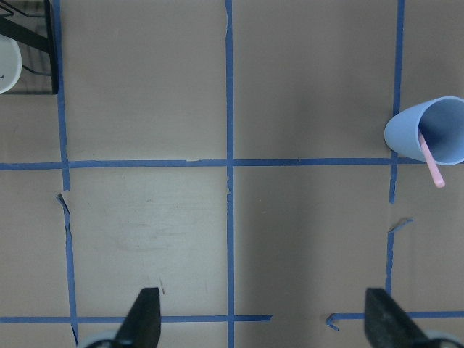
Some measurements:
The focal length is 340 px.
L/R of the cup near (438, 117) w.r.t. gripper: Right.
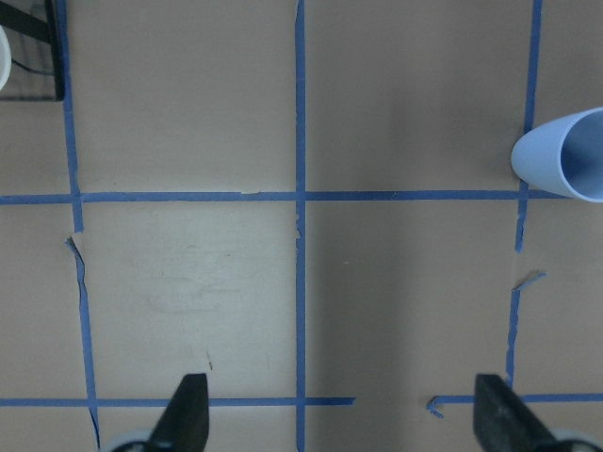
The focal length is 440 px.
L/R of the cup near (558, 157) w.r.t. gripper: Right.
